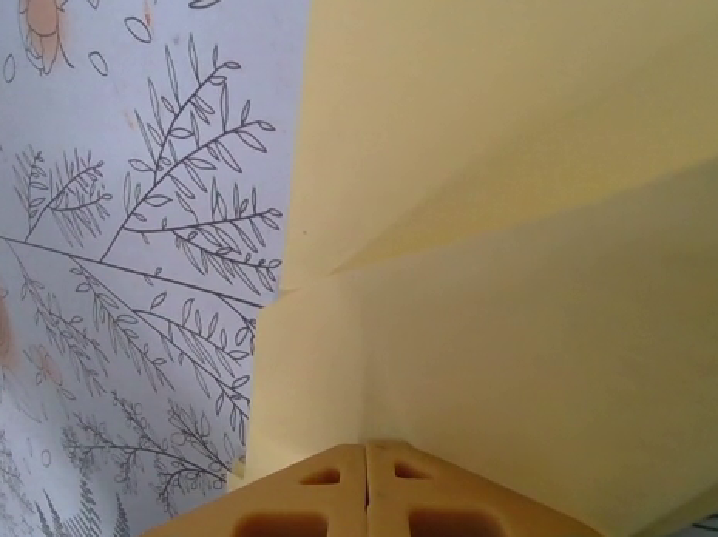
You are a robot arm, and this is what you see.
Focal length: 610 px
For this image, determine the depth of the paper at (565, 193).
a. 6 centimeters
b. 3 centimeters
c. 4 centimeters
a. 6 centimeters
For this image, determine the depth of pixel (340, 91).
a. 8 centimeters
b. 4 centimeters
a. 8 centimeters
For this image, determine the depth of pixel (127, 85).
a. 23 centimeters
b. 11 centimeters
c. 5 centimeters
b. 11 centimeters
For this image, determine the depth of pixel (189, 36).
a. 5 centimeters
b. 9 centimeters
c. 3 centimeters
b. 9 centimeters
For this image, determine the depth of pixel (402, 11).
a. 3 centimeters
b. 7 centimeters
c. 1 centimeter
b. 7 centimeters
